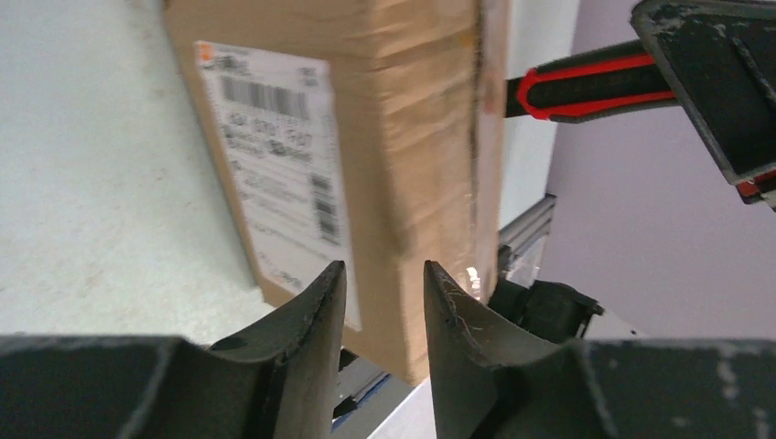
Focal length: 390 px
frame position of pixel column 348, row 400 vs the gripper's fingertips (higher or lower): lower
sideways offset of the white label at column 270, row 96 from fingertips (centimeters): 4.2 to the left
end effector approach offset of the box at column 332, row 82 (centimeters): 3.2
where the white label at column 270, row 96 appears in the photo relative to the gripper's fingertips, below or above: above
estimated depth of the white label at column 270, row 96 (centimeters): 14.6
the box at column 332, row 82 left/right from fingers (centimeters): 1.6 to the left
